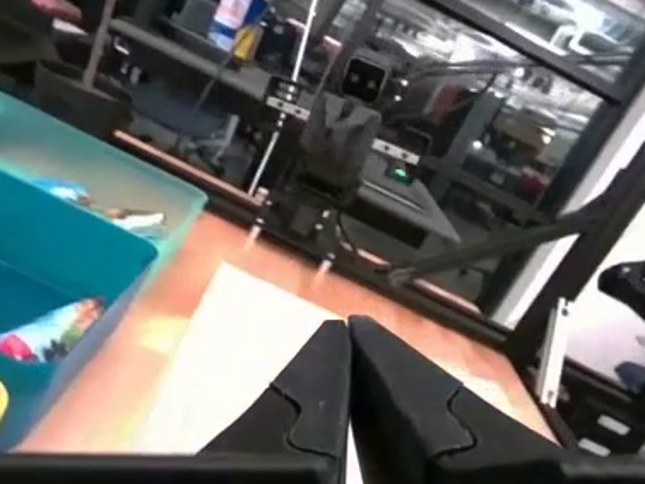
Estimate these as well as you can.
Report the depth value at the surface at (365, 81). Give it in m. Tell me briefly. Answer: From where the picture was taken, the surface at (365, 81) is about 0.595 m away.
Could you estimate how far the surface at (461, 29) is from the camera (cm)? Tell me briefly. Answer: In this image, the depth of the surface at (461, 29) is roughly 402.8 cm.
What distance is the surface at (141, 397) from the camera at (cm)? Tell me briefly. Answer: The surface at (141, 397) is at a depth of 35.9 cm.
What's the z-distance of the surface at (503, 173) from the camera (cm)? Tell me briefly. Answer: From the viewpoint of this photo, the surface at (503, 173) is 402.3 cm away.
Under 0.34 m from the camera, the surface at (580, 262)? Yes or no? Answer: no
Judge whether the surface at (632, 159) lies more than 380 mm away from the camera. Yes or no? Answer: yes
